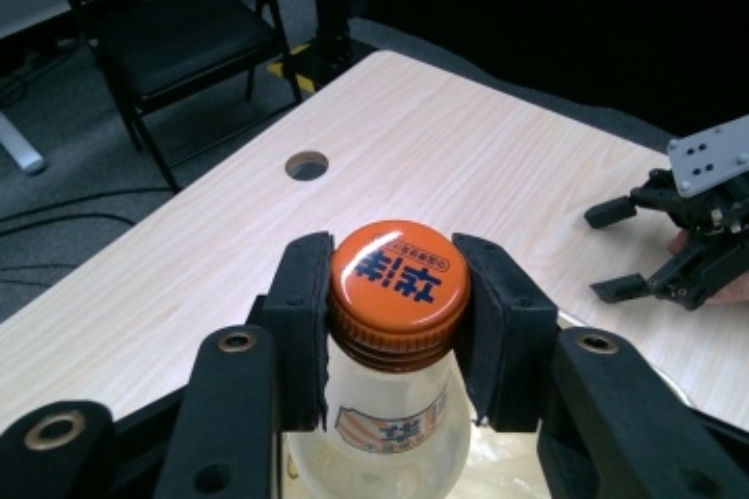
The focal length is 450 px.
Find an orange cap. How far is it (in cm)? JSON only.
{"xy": [400, 275], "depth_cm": 9.0}
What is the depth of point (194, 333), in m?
0.395
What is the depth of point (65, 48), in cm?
194.1
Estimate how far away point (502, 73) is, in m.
1.406
